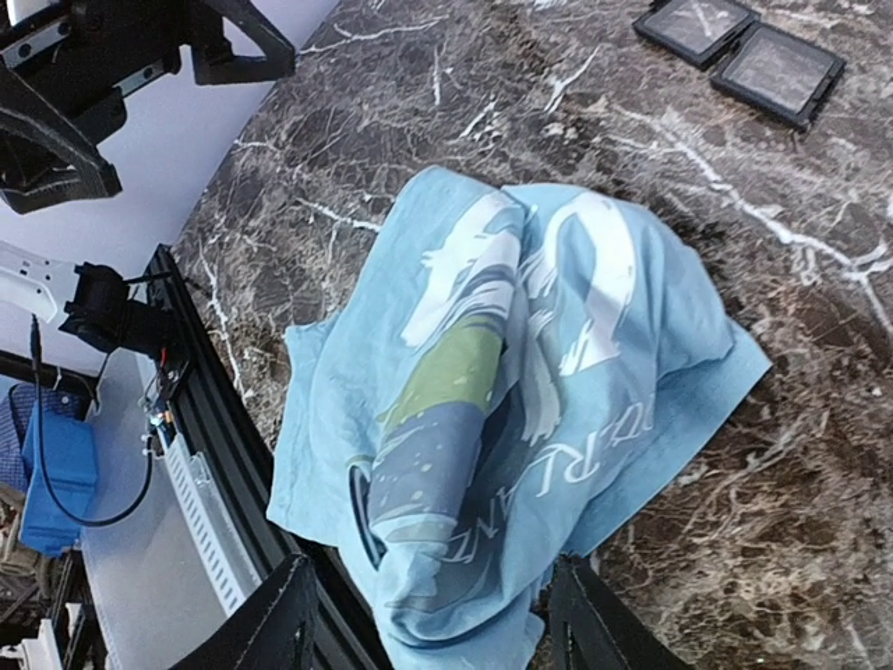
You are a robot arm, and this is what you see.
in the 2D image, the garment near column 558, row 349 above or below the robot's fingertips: above
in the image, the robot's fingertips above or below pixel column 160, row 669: above
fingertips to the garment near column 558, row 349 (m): 0.115
